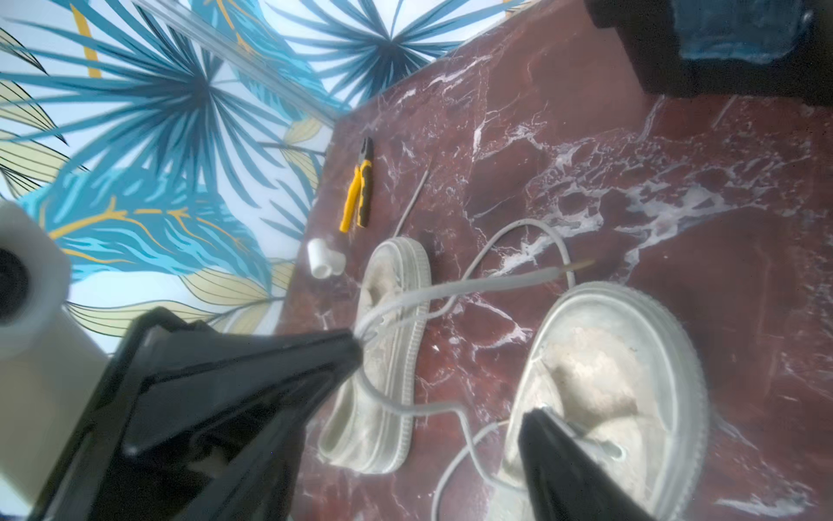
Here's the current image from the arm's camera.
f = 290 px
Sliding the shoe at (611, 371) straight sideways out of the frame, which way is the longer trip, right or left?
left
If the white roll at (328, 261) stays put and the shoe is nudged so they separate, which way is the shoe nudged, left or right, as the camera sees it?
right
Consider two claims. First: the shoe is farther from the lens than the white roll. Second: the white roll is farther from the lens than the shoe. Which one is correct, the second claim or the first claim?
the second claim
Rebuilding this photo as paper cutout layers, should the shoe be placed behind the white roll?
no
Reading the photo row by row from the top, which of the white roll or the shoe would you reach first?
the white roll
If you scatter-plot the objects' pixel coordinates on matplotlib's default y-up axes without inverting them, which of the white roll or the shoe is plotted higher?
the shoe
